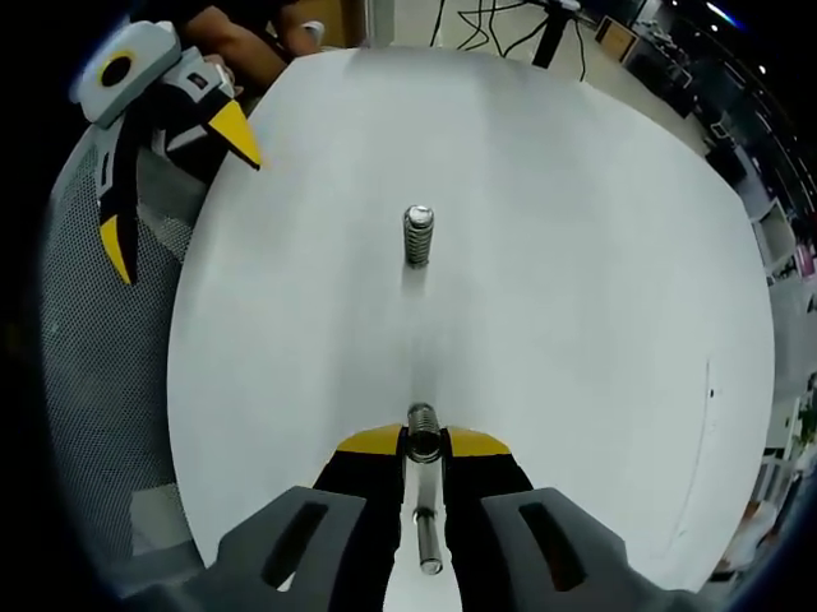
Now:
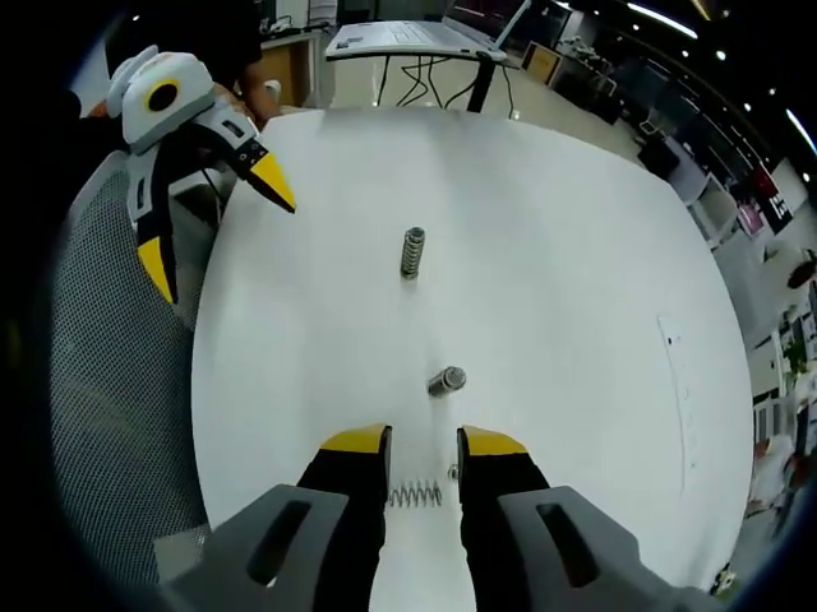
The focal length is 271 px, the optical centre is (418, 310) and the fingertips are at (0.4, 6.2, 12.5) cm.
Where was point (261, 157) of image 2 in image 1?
[221, 108]
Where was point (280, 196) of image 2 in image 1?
[242, 152]
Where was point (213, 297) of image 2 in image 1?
[197, 263]
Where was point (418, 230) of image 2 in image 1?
[424, 213]
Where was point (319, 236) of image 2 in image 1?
[322, 201]
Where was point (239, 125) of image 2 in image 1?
[204, 76]
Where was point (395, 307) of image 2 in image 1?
[396, 298]
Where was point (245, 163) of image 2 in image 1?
[207, 116]
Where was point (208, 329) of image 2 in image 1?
[188, 300]
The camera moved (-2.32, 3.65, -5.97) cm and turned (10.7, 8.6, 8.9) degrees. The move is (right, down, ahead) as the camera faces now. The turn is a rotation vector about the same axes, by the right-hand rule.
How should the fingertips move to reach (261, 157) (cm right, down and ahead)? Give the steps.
In image 1: (221, 108)
Lens distortion: too large to triangulate
Estimated depth ≈ 15.2 cm
Right of the camera ≈ -11.7 cm
Down from the camera ≈ -11.4 cm
From the fingertips = (right, down, depth) - fingertips = (-11.7, -11.4, 15.2) - (0.4, 6.2, 12.5) = (-12.1, -17.6, 2.7) cm
Between the fingers? no
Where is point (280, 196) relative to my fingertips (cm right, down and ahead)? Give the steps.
In image 1: (242, 152)
Lens distortion: too large to triangulate
Estimated depth ≈ 16.6 cm
Right of the camera ≈ -10.0 cm
Down from the camera ≈ -8.3 cm
From the fingertips = (right, down, depth) - fingertips = (-10.0, -8.3, 16.6) - (0.4, 6.2, 12.5) = (-10.4, -14.5, 4.1) cm
Between the fingers? no
